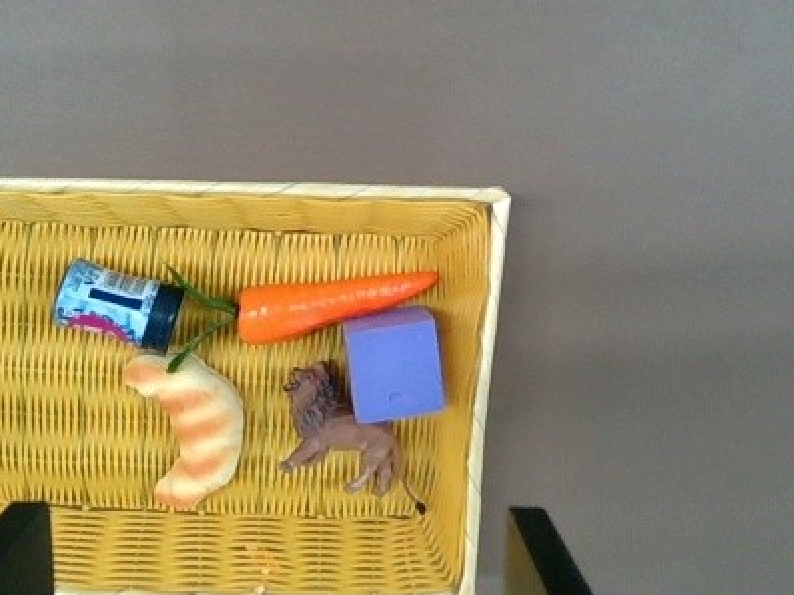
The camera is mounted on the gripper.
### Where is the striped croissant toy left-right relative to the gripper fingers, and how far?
Approximately 8.5 cm left.

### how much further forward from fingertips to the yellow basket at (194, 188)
Close to 32.2 cm.

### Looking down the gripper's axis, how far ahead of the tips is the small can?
About 34.8 cm, forward only.

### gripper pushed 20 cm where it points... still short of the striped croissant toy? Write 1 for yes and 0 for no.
1

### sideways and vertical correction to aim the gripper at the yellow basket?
Translate 7.5 cm left and 5.6 cm up.

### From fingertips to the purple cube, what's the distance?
roughly 34.5 cm

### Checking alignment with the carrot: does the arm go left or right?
Right, judging by the image.

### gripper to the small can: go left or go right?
For the small can, it's left.

